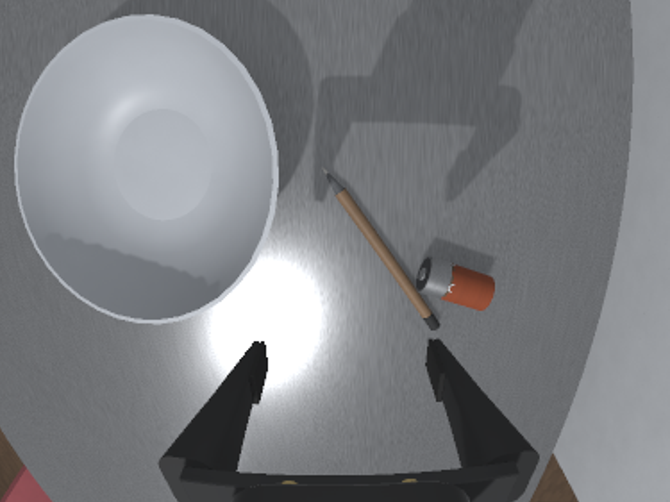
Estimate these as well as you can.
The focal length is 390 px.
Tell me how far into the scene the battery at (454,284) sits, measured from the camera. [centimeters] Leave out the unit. 24.4
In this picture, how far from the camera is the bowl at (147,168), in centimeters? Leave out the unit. 24.2
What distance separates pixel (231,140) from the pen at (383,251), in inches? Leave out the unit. 4.8
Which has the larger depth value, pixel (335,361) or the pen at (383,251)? pixel (335,361)
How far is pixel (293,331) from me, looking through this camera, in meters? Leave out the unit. 0.287
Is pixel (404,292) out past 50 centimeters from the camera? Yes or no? No.
